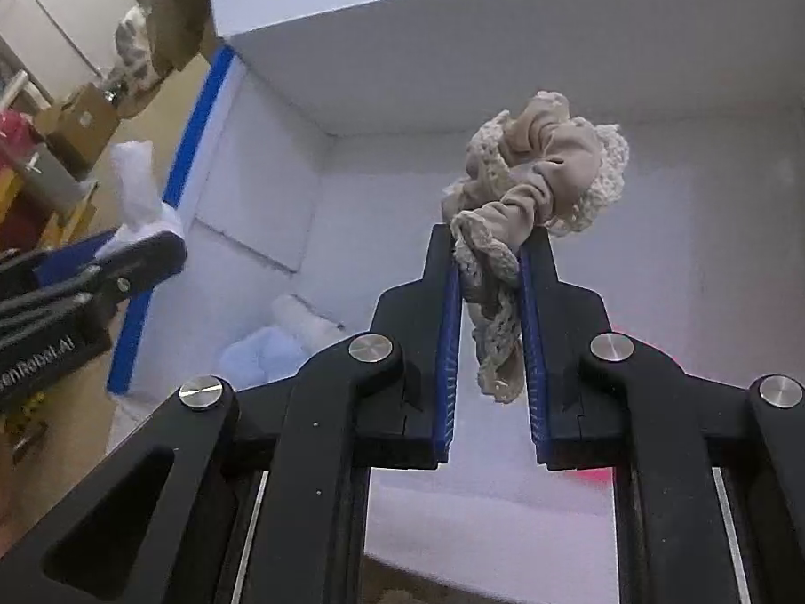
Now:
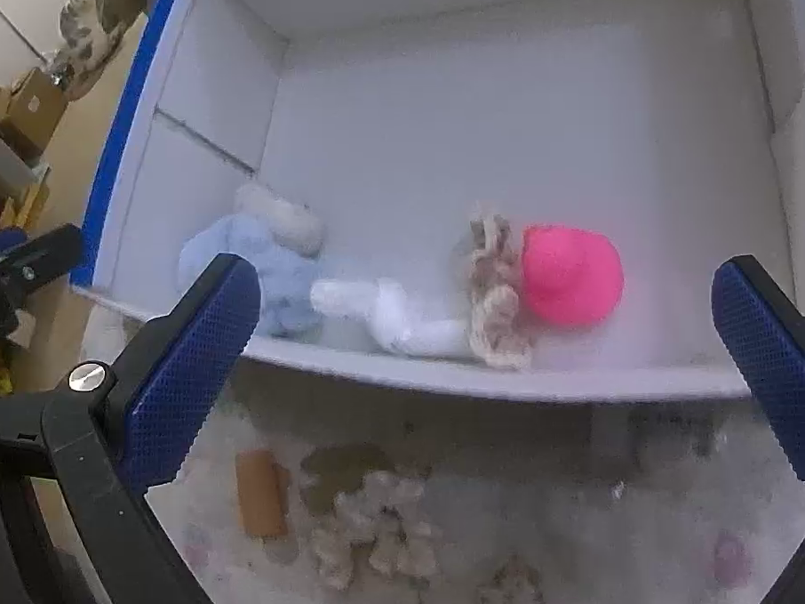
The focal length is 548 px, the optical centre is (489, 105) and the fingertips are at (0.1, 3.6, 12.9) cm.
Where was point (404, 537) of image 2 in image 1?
out of view
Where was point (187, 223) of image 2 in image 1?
[225, 329]
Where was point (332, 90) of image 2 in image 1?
[376, 200]
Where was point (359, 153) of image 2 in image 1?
[399, 274]
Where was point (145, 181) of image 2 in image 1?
[184, 288]
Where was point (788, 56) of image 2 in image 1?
out of view
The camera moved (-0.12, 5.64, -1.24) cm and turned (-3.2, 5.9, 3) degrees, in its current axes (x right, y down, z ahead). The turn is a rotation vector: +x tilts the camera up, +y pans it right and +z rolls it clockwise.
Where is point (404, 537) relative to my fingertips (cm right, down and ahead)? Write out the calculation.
Same point in image 1: out of view, so can't triangulate
Depth ≈ 18.0 cm
Right of the camera ≈ -3.7 cm
Down from the camera ≈ 18.7 cm
From the fingertips = (right, down, depth) - fingertips = (-3.7, 18.7, 18.0) - (0.1, 3.6, 12.9) = (-3.8, 15.1, 5.1) cm
Between the fingers? no
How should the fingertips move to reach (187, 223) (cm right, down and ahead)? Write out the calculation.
Same point in image 1: (225, 329)
Lens distortion: too large to triangulate
Depth ≈ 28.1 cm
Right of the camera ≈ -17.7 cm
Down from the camera ≈ 6.9 cm
From the fingertips = (right, down, depth) - fingertips = (-17.7, 6.9, 28.1) - (0.1, 3.6, 12.9) = (-17.8, 3.3, 15.2) cm
Between the fingers? no
